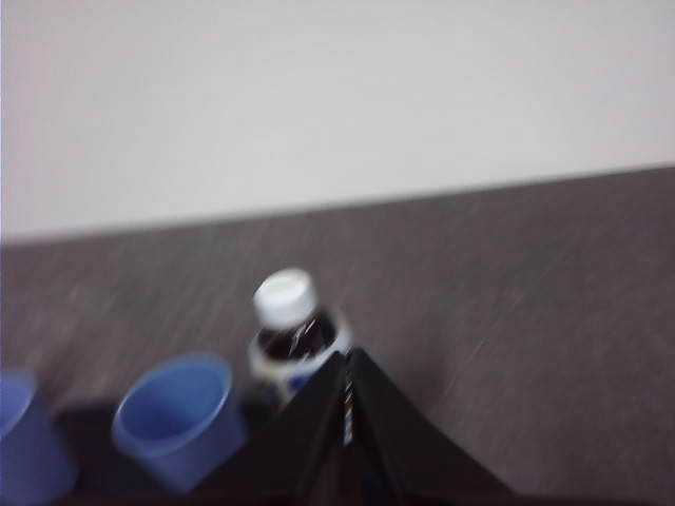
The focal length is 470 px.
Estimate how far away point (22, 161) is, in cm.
78.2
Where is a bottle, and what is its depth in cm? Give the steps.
Pixel: (301, 332)
Opposite edges: (249, 363), (319, 304)
Span in pixels = √((319 - 249)² + (363 - 304)²) = 92 px
Real span ≈ 5.3 cm
Depth = focal length · real span / span in pixels = 470 · 5.3 / 92 = 27.1 cm
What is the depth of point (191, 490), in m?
0.068
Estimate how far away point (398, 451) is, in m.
0.076
